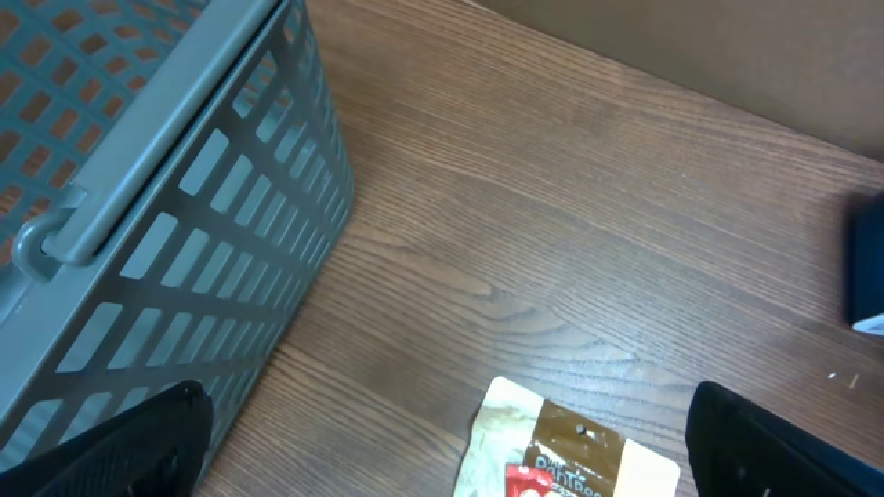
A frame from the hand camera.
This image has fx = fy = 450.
claw tip to the grey basket at <167, 253> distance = 125 mm.
